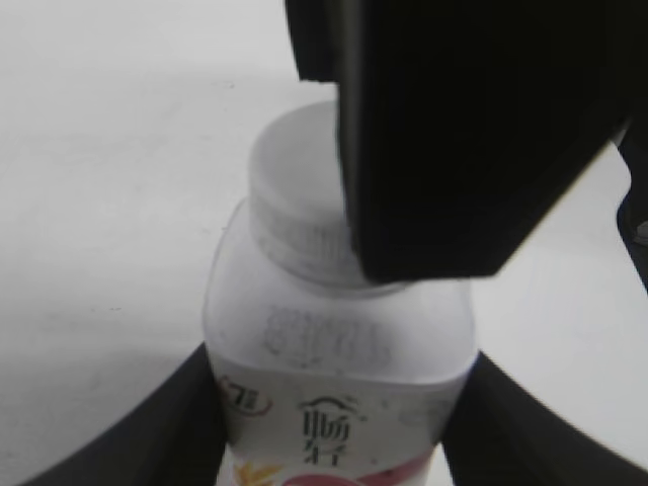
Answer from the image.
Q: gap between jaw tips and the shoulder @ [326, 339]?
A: The shoulder @ [326, 339] is 37 mm away.
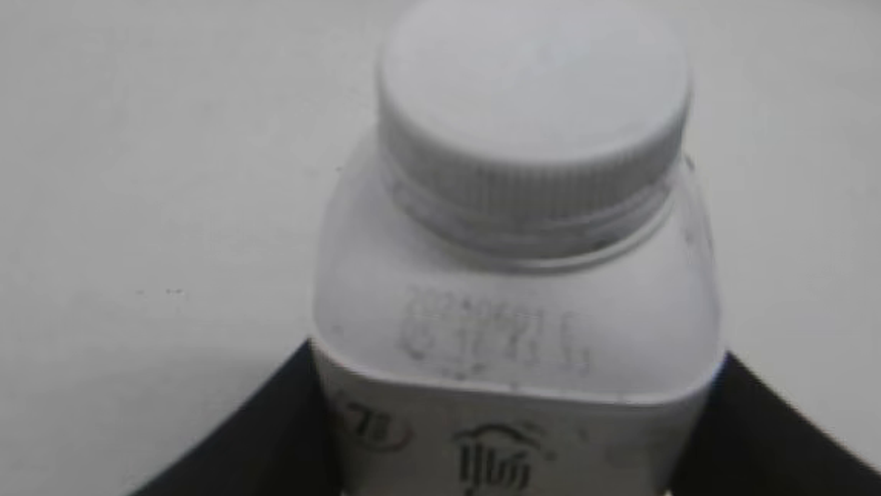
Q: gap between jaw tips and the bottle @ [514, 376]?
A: The bottle @ [514, 376] is 36 mm away.
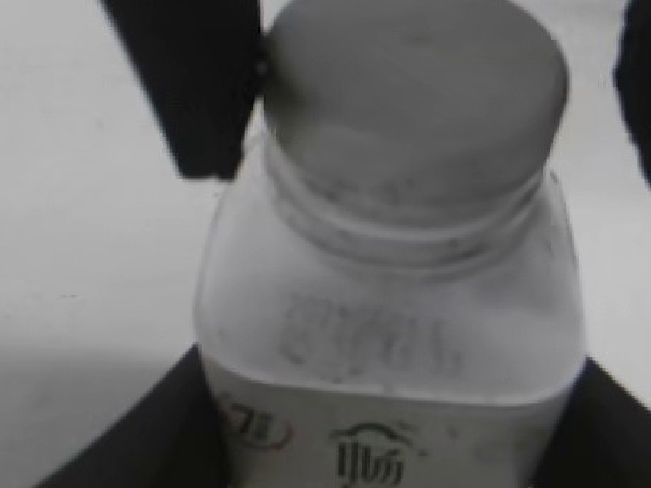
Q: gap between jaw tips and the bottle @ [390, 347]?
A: The bottle @ [390, 347] is 37 mm away.
